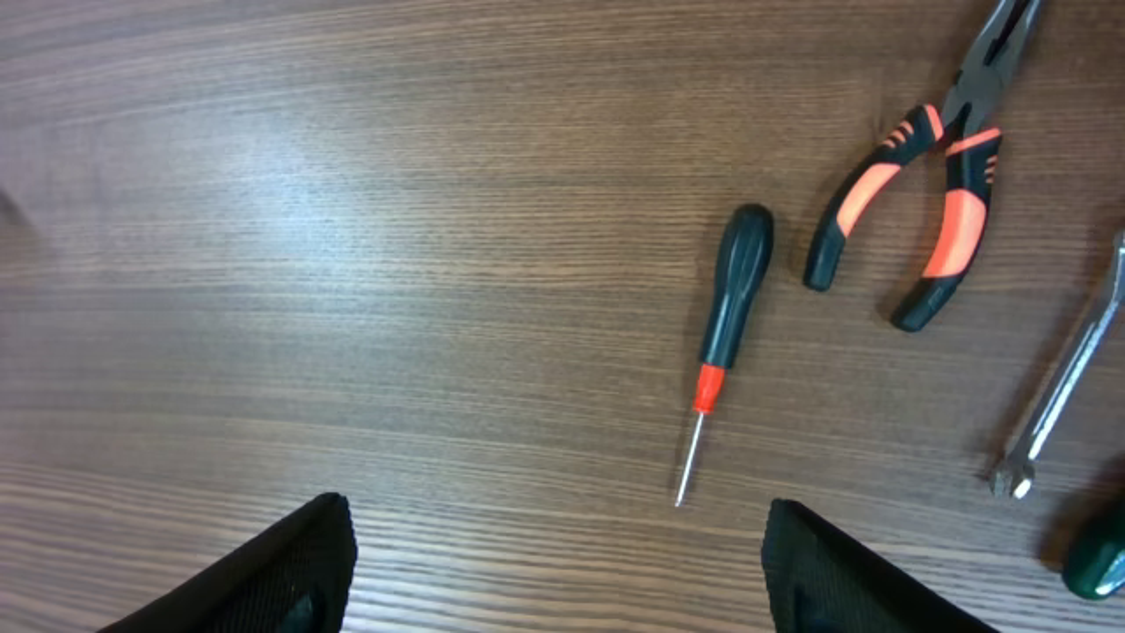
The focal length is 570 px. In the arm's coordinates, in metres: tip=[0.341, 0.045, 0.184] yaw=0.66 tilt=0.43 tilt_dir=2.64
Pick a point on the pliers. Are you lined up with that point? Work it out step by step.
Pliers: at (927, 129)
Spot straight below the gripper: (628, 370)
Gap right in the image ≈ 0.127 m
Gap up in the image ≈ 0.109 m
Image right, in the arm's axes = (cos(yaw), sin(yaw)) = (cos(0.66), sin(0.66)) = (0.790, 0.613)
Image up, in the arm's axes = (-sin(yaw), cos(yaw)) = (-0.613, 0.790)
Move = gap right × image right + gap up × image up = 0.127 × (0.790, 0.613) + 0.109 × (-0.613, 0.790) = (0.034, 0.164) m
New position = tip + move = (0.341, 0.045) + (0.034, 0.164) = (0.375, 0.209) m
Distance to move = √(0.034² + 0.164²) = 0.167 m
Lined up (within 0.02 m)? 0.167 ≥ 0.02, so no
